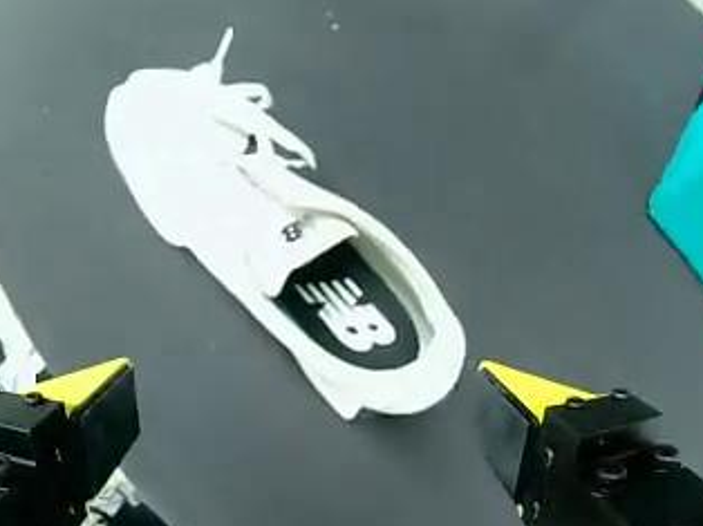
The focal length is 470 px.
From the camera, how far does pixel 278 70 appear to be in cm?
34.6

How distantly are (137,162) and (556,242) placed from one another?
0.314 meters

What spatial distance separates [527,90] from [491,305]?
176mm

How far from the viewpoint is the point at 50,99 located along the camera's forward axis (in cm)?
33.8

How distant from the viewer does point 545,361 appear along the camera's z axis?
308mm

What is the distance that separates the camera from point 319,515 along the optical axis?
0.285m

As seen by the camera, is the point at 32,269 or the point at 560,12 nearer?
the point at 32,269

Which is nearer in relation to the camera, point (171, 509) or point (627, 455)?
point (627, 455)

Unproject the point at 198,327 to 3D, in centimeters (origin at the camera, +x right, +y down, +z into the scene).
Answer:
(-10.2, 4.5, 30.7)

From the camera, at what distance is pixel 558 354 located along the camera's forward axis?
1.015 feet

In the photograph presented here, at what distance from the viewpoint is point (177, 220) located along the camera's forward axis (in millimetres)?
314

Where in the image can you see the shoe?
(263, 213)

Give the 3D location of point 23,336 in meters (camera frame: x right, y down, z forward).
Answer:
(-0.847, 0.222, 1.019)

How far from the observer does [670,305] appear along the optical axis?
0.317 m

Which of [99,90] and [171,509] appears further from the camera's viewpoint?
[99,90]

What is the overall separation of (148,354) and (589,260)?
1.057 ft

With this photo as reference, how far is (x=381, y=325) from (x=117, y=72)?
298 millimetres

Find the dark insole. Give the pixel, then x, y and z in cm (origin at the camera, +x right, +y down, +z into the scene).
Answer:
(350, 314), at (-0.1, 3.3, 30.5)

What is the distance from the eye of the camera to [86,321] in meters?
0.304
